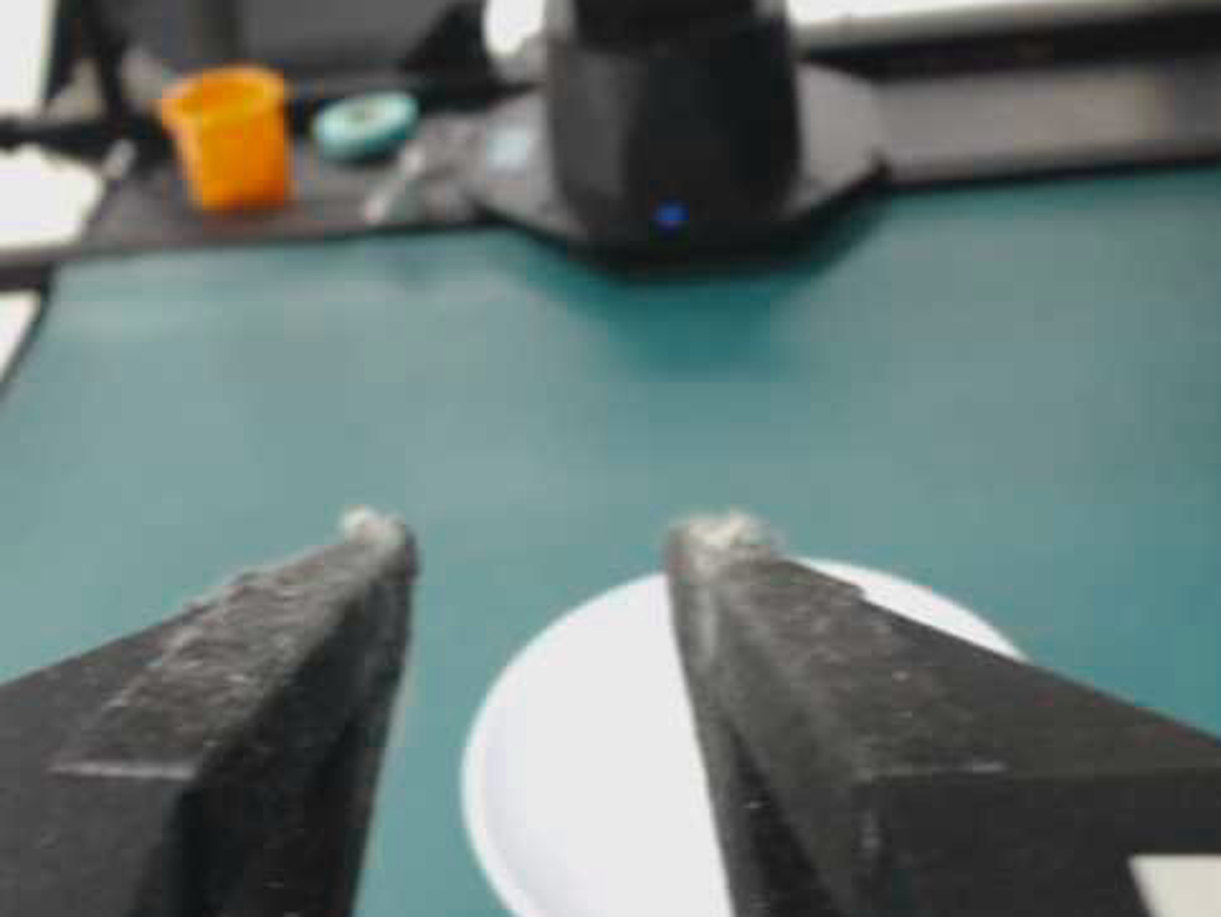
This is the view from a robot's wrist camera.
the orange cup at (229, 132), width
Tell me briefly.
A grasp on the orange cup at (229, 132) requires a jaw opening of about 6.1 centimetres.
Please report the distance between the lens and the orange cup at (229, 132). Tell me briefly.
In camera coordinates, the orange cup at (229, 132) has a depth of 83.9 centimetres.
